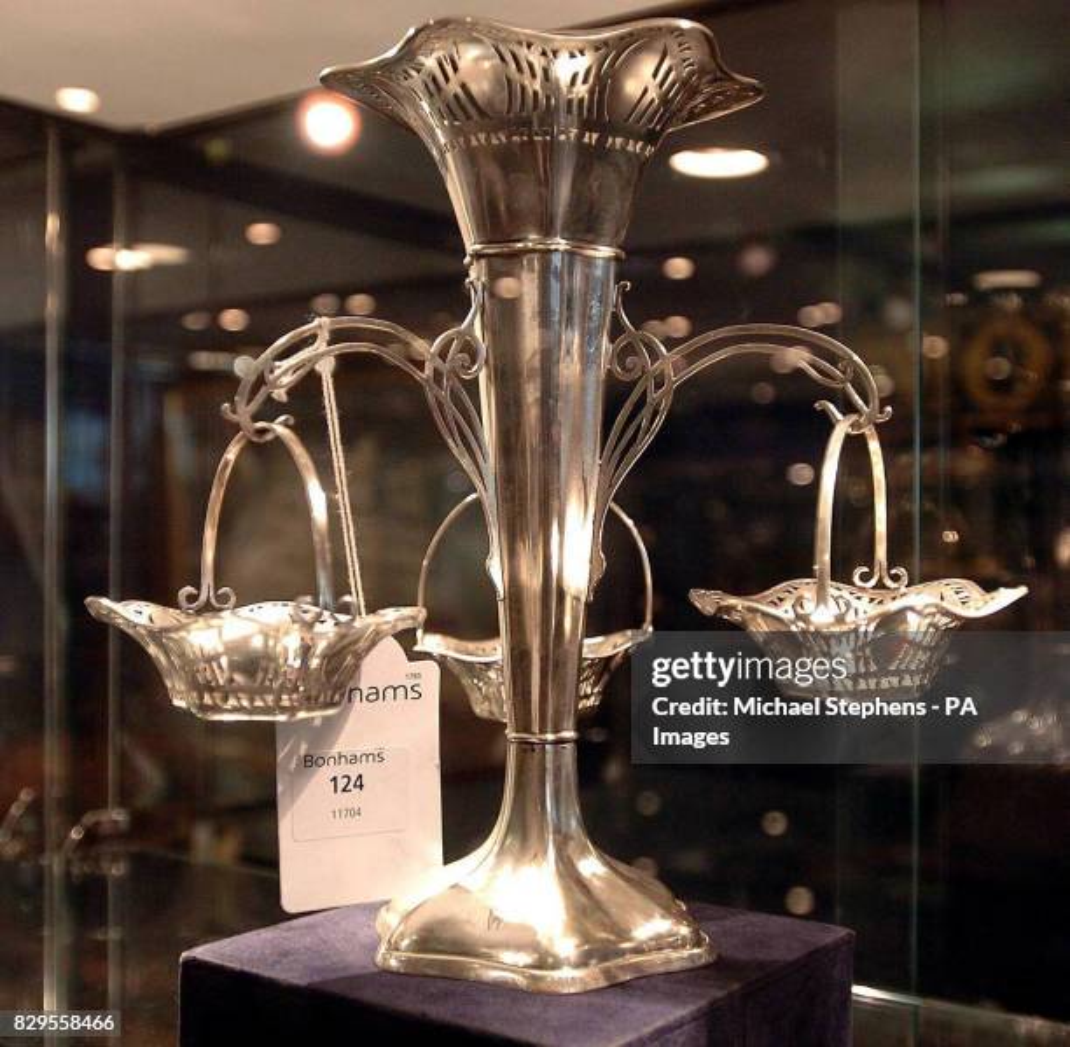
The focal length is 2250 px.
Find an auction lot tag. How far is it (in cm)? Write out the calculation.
Position in the image: (362, 789)
Opposite edges: (324, 908), (404, 652)
Span in the image = √((404 − 324)² + (908 − 652)²) = 268 px
True span ≈ 9.0 cm
Distance from the camera = focal length × true span / span in the image = 2250 × 9.0 / 268 = 75.6 cm
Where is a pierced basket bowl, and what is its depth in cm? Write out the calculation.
Position in the image: (254, 652)
Opposite edges: (90, 610), (418, 624)
Span in the image = √((418 − 90)² + (624 − 610)²) = 328 px
True span ≈ 10.1 cm
Distance from the camera = focal length × true span / span in the image = 2250 × 10.1 / 328 = 69.3 cm
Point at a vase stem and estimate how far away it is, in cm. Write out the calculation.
Position in the image: (542, 467)
Opposite edges: (542, 736), (546, 254)
Span in the image = √((546 − 542)² + (736 − 254)²) = 482 px
True span ≈ 15.2 cm
Distance from the camera = focal length × true span / span in the image = 2250 × 15.2 / 482 = 71.0 cm
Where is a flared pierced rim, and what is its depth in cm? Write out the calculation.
Position in the image: (478, 28)
Opposite edges: (324, 70), (761, 88)
Span in the image = √((761 − 324)² + (88 − 70)²) = 437 px
True span ≈ 13.5 cm
Distance from the camera = focal length × true span / span in the image = 2250 × 13.5 / 437 = 69.5 cm
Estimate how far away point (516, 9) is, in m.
1.009
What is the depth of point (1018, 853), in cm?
96.0
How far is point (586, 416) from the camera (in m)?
0.712
